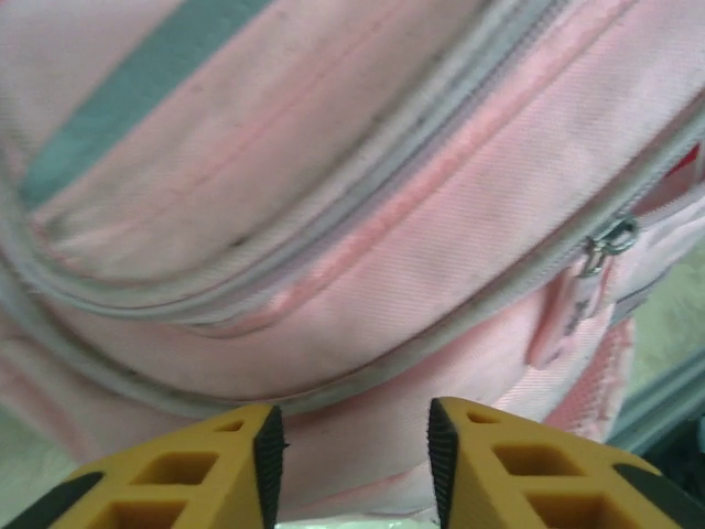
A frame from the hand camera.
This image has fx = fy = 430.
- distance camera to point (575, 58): 8.4 centimeters
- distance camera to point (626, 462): 6.3 centimeters
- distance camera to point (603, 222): 9.4 centimeters
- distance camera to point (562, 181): 9.0 centimeters
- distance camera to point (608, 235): 9.8 centimeters
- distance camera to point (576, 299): 11.2 centimeters
